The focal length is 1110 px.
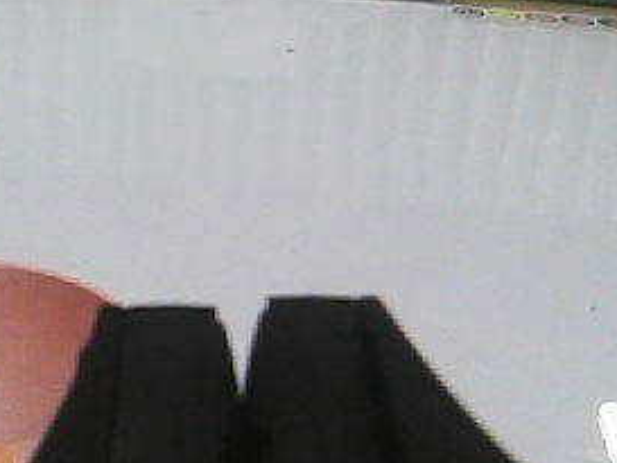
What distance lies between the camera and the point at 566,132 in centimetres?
67.4

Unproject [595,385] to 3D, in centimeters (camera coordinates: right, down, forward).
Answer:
(11.2, 5.9, 46.2)

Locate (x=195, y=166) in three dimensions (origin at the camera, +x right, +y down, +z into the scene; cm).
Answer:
(-6.0, -3.4, 58.8)

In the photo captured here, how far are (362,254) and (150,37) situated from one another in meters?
0.294

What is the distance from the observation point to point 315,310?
0.118 meters

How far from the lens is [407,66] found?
29.36 inches

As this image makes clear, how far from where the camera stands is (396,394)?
3.91 inches

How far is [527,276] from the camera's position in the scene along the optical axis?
526 mm

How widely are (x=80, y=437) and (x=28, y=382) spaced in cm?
30.8

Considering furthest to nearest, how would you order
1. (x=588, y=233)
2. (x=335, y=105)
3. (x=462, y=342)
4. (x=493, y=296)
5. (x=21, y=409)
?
(x=335, y=105) → (x=588, y=233) → (x=493, y=296) → (x=462, y=342) → (x=21, y=409)

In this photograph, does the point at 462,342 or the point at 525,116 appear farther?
the point at 525,116

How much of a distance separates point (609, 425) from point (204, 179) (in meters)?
0.235

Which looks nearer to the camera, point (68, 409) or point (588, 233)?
point (68, 409)

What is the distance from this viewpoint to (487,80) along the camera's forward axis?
0.734 meters

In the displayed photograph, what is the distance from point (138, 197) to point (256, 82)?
0.173m

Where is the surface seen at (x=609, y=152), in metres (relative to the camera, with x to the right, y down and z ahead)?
(0.171, -0.046, 0.654)

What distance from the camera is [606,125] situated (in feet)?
2.263

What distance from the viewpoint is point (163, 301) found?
0.477 m

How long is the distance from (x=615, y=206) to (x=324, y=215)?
0.514ft

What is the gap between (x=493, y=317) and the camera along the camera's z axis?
0.496m

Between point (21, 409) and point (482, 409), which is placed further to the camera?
point (482, 409)

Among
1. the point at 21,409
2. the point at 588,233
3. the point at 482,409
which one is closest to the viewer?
the point at 21,409

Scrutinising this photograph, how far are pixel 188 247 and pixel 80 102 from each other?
0.562 feet
